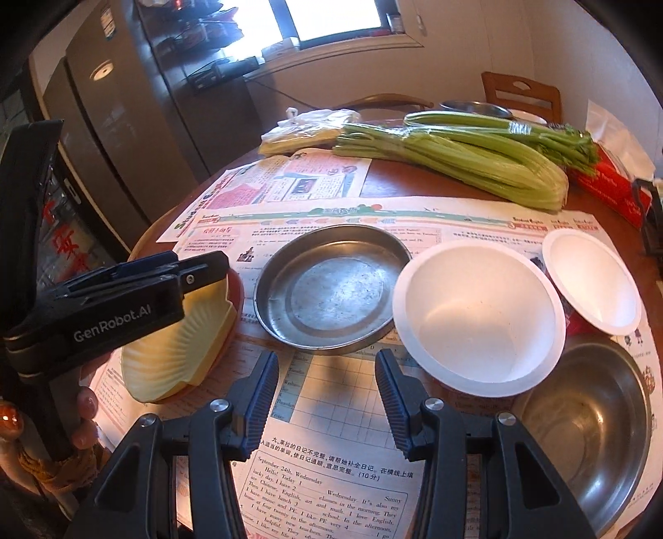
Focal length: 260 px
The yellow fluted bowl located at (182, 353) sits 19.9 cm from the camera.
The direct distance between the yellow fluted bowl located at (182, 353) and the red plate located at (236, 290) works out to 7.8 cm.
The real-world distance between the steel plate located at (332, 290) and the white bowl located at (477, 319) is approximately 12.4 cm.
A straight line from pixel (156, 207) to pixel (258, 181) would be 85.5 cm long.
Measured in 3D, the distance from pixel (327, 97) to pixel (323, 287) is 126.3 cm.
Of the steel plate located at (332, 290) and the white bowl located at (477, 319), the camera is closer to the white bowl.
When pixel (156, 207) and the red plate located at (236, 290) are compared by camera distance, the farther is pixel (156, 207).
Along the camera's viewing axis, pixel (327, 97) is 102.5 cm out.
